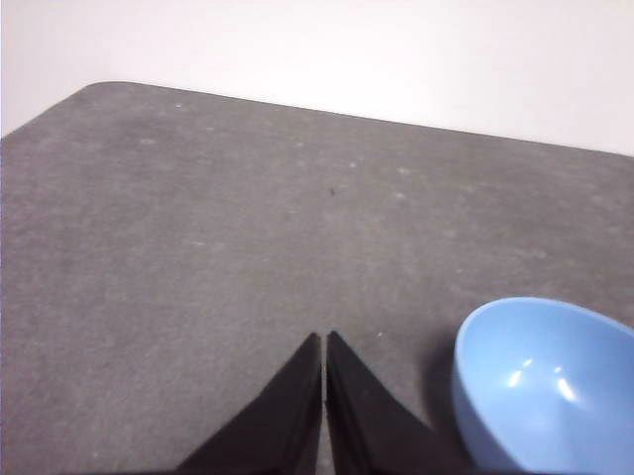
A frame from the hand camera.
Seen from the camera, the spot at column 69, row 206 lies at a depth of 37.9 centimetres.
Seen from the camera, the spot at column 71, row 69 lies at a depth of 67.0 centimetres.
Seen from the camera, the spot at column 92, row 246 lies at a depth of 33.9 centimetres.
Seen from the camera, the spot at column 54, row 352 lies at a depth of 25.5 centimetres.
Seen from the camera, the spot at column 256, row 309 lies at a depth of 31.0 centimetres.
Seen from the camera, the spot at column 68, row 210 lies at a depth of 37.3 centimetres.
